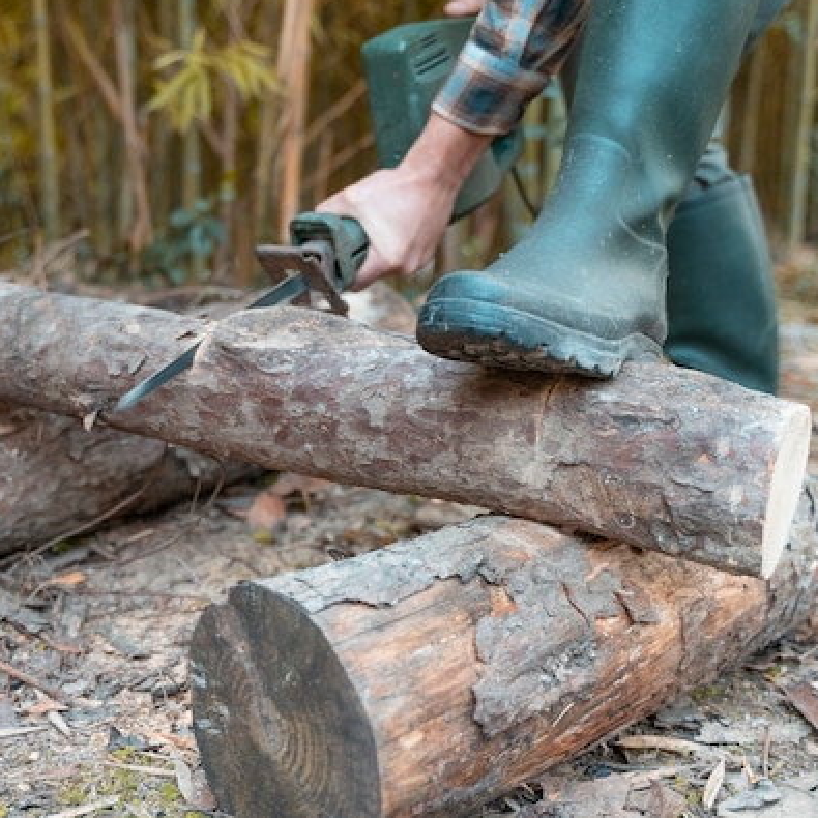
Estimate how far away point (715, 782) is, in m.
1.229
